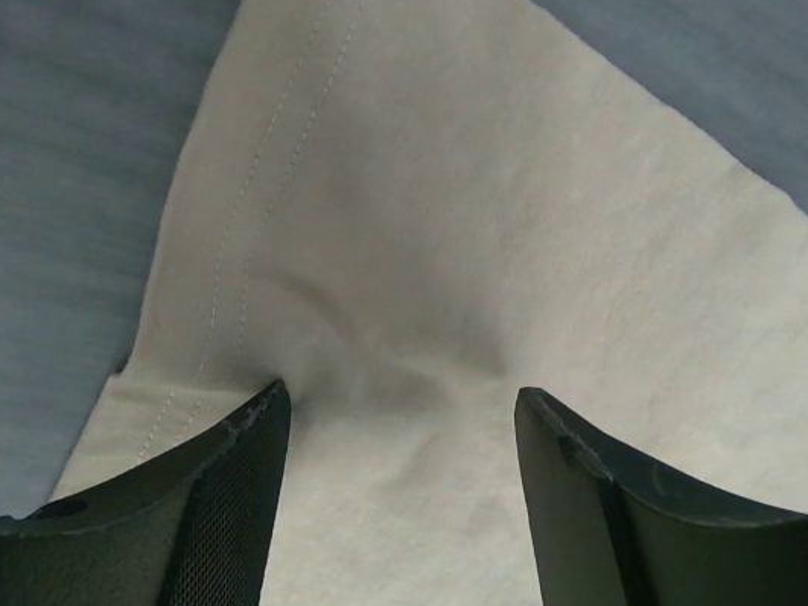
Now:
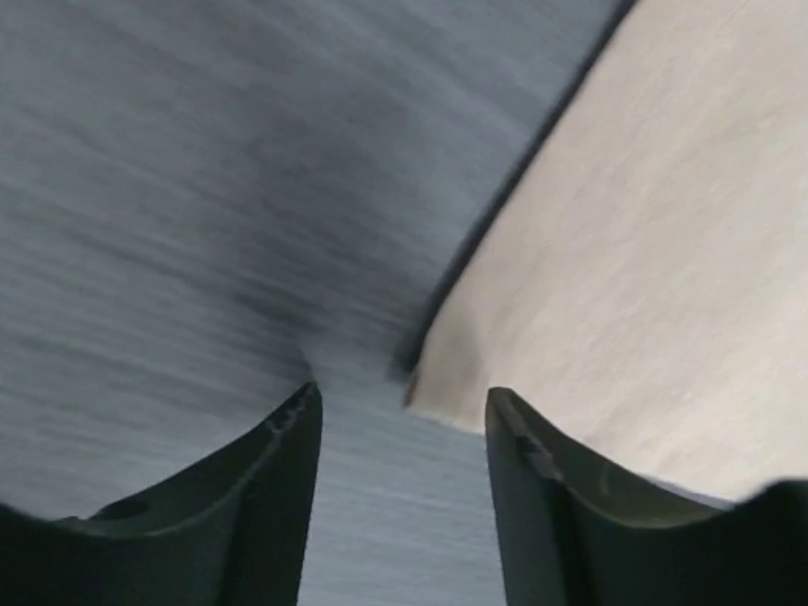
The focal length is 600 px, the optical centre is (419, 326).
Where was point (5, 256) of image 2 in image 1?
out of view
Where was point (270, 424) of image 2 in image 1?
on the gripper
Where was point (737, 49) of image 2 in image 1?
out of view
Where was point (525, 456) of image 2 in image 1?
on the gripper
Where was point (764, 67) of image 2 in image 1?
out of view
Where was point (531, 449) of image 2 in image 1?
on the gripper
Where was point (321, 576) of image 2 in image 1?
out of view
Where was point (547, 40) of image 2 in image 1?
out of view
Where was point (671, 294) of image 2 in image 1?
out of view
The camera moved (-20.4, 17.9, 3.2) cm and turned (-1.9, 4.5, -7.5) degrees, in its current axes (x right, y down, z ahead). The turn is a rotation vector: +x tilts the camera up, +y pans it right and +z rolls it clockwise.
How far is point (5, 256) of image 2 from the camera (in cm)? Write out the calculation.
Same point in image 1: out of view, so can't triangulate
Depth by eye: about 11.5 cm
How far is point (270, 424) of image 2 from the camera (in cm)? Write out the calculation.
Same point in image 1: it moves with the camera, so can't triangulate
Depth by eye: about 11.6 cm
